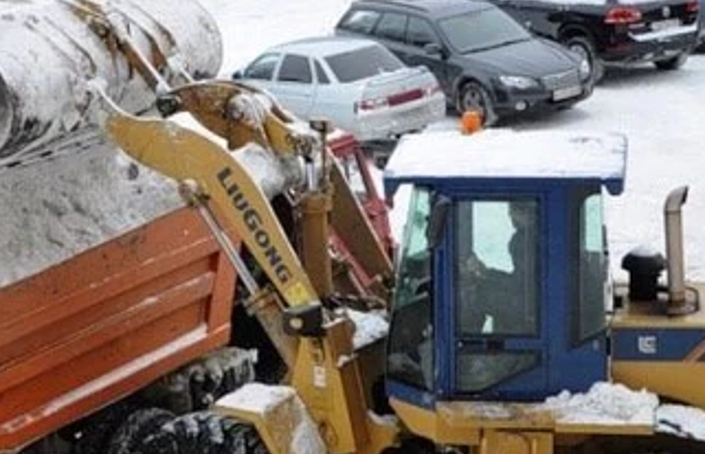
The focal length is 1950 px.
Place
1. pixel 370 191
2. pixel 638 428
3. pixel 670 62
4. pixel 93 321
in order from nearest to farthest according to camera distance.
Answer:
pixel 638 428
pixel 93 321
pixel 370 191
pixel 670 62

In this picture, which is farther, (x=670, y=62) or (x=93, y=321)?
(x=670, y=62)

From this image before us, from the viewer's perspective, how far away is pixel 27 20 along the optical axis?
35.5 feet

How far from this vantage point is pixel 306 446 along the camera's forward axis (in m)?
10.3

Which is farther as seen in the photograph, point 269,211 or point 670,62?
point 670,62

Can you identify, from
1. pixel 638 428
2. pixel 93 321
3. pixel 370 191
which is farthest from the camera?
pixel 370 191

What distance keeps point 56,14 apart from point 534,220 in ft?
10.8

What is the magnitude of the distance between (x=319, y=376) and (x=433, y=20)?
14.1 metres

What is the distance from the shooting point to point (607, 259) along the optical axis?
9.82 m

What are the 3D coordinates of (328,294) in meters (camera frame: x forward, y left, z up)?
(11.26, 0.14, -0.39)

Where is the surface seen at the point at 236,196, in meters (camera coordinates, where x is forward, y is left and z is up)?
(10.46, 0.63, 0.17)

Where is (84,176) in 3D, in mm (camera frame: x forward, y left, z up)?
(11790, 1630, 307)

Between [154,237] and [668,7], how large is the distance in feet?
50.0

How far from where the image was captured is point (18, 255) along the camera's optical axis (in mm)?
11051

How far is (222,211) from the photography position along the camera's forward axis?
10.5m

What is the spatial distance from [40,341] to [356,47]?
12155mm

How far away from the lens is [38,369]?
1083 cm

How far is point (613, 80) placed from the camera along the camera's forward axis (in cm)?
2611

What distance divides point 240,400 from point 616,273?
2692 mm

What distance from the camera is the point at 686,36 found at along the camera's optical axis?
25.8m

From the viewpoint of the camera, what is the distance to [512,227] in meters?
9.59

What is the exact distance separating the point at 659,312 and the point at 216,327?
3.47m

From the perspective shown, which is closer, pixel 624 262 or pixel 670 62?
pixel 624 262
